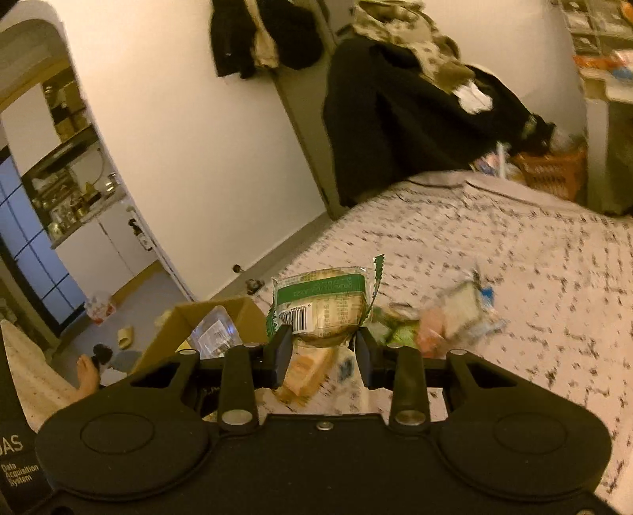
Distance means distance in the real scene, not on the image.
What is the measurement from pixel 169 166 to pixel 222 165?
260mm

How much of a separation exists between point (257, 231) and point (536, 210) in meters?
1.307

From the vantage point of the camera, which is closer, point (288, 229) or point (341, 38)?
point (341, 38)

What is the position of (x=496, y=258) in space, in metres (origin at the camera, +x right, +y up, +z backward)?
(0.228, 0.004, -0.346)

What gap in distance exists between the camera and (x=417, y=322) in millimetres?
318

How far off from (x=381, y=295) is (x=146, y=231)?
125.4 cm

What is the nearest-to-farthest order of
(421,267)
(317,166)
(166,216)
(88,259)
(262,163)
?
(421,267), (166,216), (262,163), (317,166), (88,259)

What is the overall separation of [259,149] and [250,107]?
0.226m

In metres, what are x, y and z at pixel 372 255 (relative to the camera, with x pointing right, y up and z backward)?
(0.078, 0.008, -0.481)

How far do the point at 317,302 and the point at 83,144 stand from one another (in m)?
2.925

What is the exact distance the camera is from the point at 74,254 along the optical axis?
5.647ft

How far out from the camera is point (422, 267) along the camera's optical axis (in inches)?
16.24

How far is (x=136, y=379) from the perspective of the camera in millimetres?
65

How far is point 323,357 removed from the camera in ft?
1.090

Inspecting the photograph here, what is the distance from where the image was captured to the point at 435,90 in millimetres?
500

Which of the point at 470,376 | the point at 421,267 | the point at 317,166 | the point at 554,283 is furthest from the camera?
the point at 317,166

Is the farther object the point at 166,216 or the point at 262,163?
the point at 262,163

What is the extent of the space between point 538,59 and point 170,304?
2.066 meters

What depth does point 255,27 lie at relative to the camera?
37.33 inches

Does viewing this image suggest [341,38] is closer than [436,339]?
No

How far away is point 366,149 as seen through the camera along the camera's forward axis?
575mm

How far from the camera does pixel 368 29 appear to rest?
22.17 inches

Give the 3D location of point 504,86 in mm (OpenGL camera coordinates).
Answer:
(425, 412, -516)
